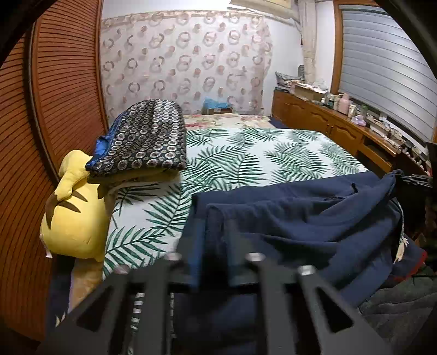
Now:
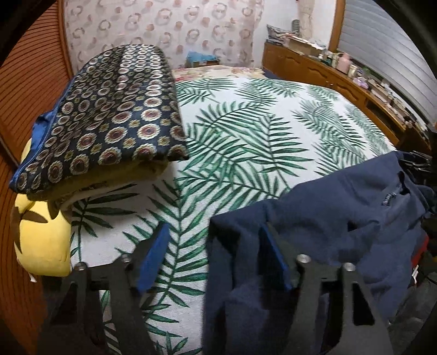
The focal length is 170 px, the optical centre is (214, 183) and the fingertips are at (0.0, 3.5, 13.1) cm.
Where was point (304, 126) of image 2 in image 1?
[270, 160]
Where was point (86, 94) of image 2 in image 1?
[132, 130]
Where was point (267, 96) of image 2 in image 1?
[249, 141]
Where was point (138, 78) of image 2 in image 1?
[164, 127]
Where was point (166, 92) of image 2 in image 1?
[180, 138]
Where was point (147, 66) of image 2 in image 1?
[170, 119]
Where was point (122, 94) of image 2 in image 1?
[156, 135]
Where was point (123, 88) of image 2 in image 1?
[156, 132]
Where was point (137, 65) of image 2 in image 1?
[163, 117]
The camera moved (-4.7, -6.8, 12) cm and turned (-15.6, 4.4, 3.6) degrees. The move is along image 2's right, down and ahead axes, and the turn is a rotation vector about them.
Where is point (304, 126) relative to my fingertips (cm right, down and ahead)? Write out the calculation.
Same point in image 1: (270, 160)
Lens distortion: too large to triangulate
Depth ≈ 22.1 cm
Right of the camera ≈ 13.6 cm
Down from the camera ≈ -8.8 cm
Offset = (right, down, depth) - fingertips = (13.6, -8.8, 22.1) - (0.0, 3.5, 13.1) = (13.6, -12.3, 9.0) cm
Is that point where the fingertips would close? no
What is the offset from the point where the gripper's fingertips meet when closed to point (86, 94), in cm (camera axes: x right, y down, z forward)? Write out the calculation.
Same point in image 1: (132, 130)
Lens distortion: too large to triangulate
Depth ≈ 14.2 cm
Right of the camera ≈ -16.1 cm
Down from the camera ≈ -11.2 cm
Offset = (right, down, depth) - fingertips = (-16.1, -11.2, 14.2) - (0.0, 3.5, 13.1) = (-16.1, -14.7, 1.1) cm
Is that point where the fingertips would close? no
